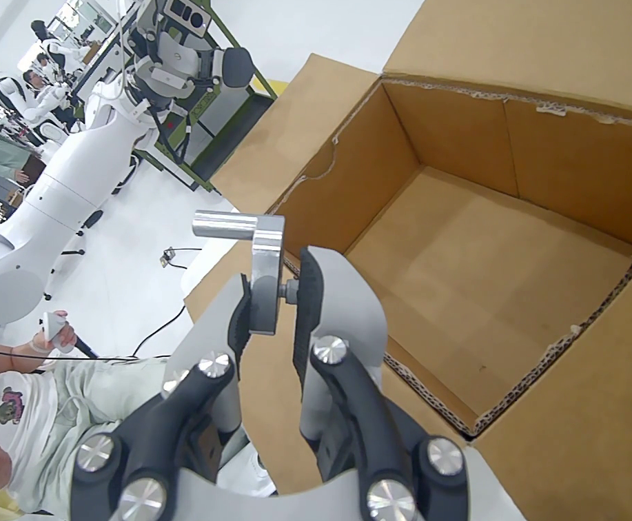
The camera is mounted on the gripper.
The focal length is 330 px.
<question>Check: point <582, 469> nearer than 7.2 centimetres to camera? Answer yes or no.</question>
<answer>No</answer>
<question>Check: point <406, 38> nearer than 60 centimetres to camera? Answer yes or no.</question>
<answer>Yes</answer>
<question>Check: point <157, 210> nearer than 130 centimetres to camera? Answer yes or no.</question>
<answer>No</answer>
<question>Check: point <507, 304> nearer than 20 centimetres to camera? Answer yes or no.</question>
<answer>No</answer>
